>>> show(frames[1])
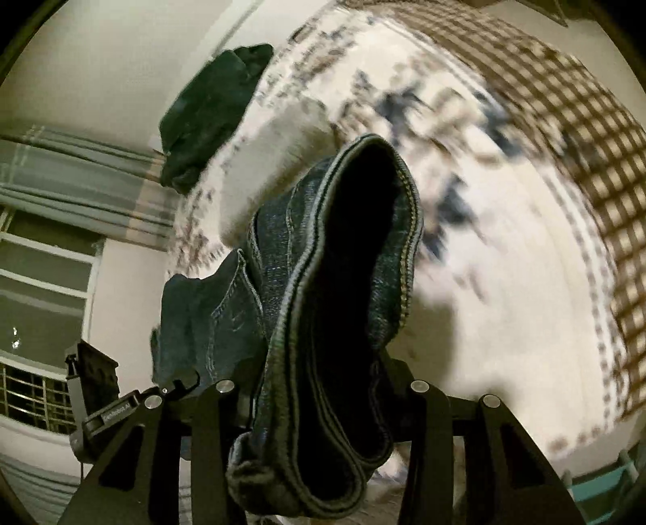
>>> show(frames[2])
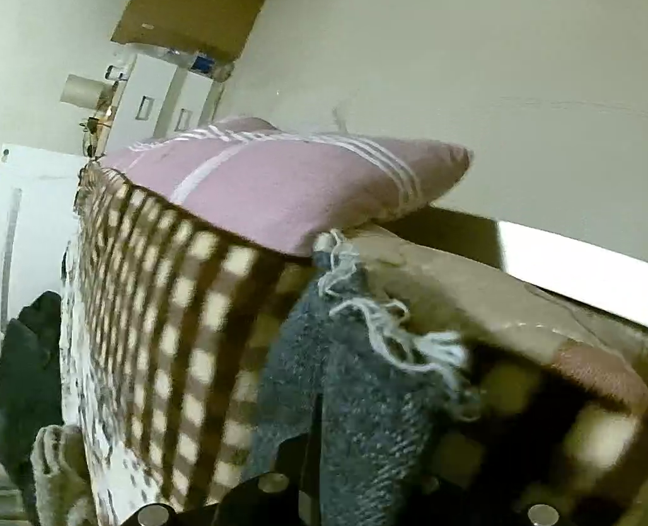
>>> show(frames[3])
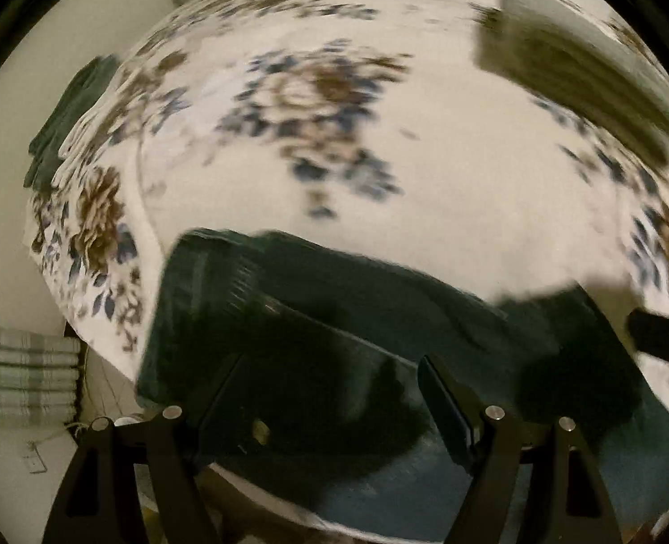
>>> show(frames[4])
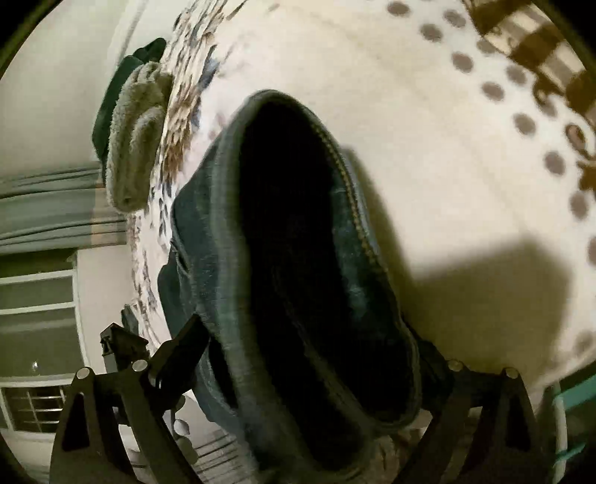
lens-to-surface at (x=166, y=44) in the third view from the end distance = 105.6 centimetres
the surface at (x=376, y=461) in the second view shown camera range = 6.7 centimetres
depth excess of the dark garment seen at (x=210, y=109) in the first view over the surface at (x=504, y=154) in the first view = 80.0 centimetres
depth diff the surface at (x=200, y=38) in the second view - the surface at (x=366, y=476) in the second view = 100.0 centimetres
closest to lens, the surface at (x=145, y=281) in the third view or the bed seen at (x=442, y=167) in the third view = the bed seen at (x=442, y=167) in the third view
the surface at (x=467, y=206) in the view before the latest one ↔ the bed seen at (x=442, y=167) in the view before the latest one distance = 3.5 centimetres
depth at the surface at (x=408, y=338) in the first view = 26.3 centimetres
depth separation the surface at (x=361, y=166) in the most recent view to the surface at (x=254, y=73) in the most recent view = 3.1 centimetres
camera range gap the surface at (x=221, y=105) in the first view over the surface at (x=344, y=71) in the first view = 54.5 centimetres
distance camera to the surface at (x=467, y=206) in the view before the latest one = 17.2 centimetres
